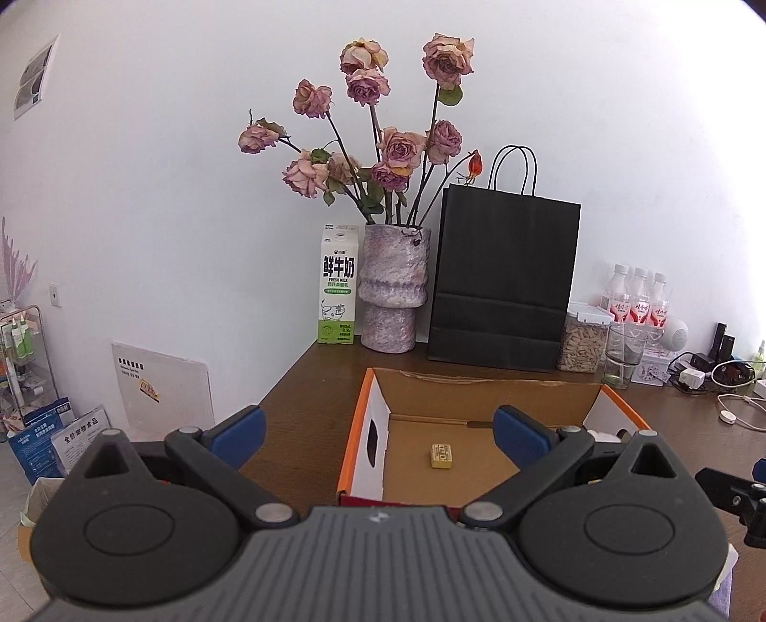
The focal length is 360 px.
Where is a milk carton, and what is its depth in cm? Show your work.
Location: (339, 264)
Edge pixels: (336, 342), (340, 224)
Size in the image = sqrt((340 - 336)^2 + (342 - 224)^2) = 118 px
Physical size: about 23.2 cm
Depth = focal length * physical size / size in the image = 360 * 23.2 / 118 = 70.8 cm
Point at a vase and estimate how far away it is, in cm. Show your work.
Location: (395, 268)
Edge pixels: (389, 352), (396, 226)
Size in the image = sqrt((396 - 389)^2 + (352 - 226)^2) = 126 px
Physical size: about 24.1 cm
Depth = focal length * physical size / size in the image = 360 * 24.1 / 126 = 68.9 cm
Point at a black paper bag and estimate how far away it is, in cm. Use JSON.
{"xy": [506, 249], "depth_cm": 61.0}
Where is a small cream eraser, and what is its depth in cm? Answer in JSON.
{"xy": [440, 452], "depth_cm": 37.5}
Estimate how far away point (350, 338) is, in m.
0.715
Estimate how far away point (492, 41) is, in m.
0.579
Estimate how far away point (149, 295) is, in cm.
87.4
